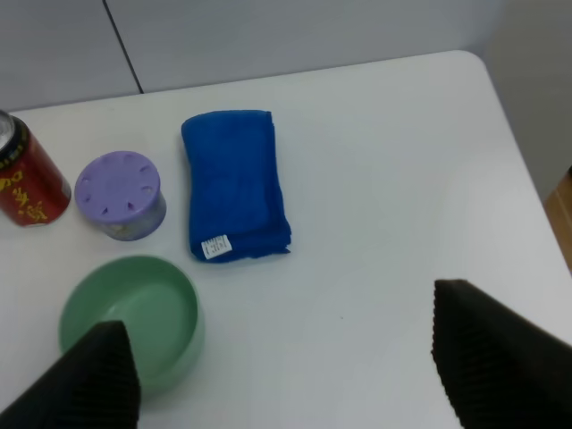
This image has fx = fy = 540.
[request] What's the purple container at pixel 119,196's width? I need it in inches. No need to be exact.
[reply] roughly 3 in
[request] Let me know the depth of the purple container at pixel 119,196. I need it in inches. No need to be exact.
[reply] Roughly 20 in.
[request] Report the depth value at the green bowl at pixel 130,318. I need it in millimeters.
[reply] Maybe 493 mm.
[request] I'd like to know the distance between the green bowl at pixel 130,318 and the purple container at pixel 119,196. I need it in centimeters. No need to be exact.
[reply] Just about 11 cm.
